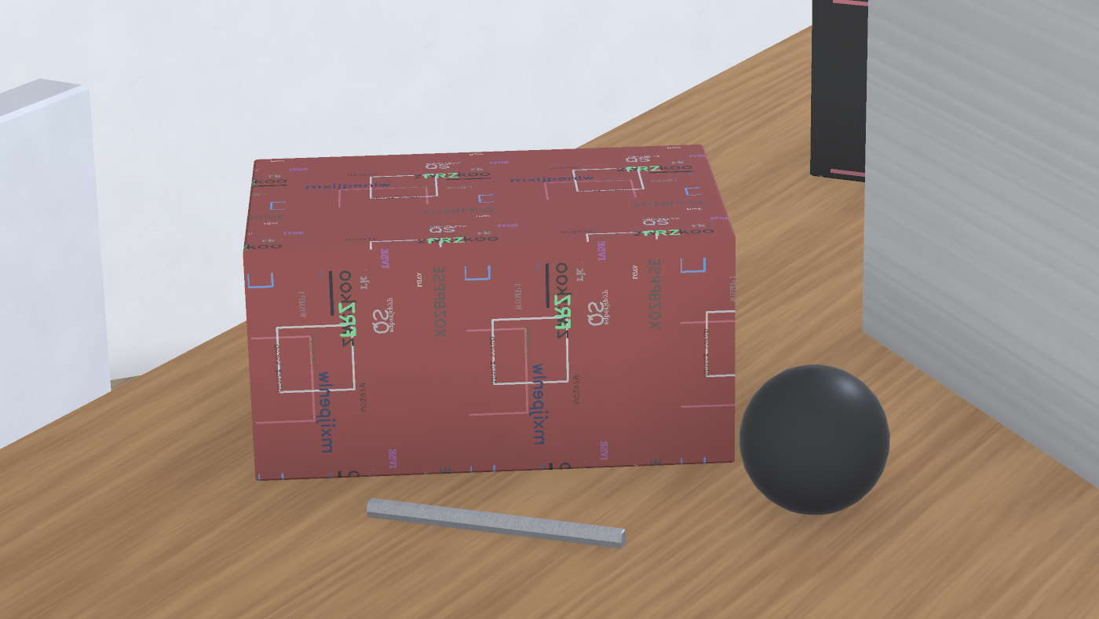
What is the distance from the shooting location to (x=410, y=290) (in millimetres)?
813

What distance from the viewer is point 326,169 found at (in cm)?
87.4

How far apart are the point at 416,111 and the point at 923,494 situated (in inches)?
102.70

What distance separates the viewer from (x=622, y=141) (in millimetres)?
1128

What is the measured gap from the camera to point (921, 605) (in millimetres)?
749

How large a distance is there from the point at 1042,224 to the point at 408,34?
2573 millimetres

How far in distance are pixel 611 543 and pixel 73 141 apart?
181.2 cm

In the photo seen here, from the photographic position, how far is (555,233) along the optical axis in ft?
2.676

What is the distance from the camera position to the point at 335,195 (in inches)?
33.48

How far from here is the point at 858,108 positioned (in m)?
1.065

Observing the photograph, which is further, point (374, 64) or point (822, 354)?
point (374, 64)

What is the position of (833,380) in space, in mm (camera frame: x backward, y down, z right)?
(-788, 19, 74)

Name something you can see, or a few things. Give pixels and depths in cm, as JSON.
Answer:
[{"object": "ball", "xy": [814, 439], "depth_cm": 77.9}]

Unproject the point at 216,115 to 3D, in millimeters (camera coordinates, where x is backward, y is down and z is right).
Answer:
(-3305, -213, -365)

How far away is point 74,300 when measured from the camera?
257.1cm

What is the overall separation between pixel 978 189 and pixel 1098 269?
0.207 feet

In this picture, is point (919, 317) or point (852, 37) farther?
point (852, 37)

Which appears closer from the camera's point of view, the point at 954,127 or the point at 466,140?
the point at 954,127
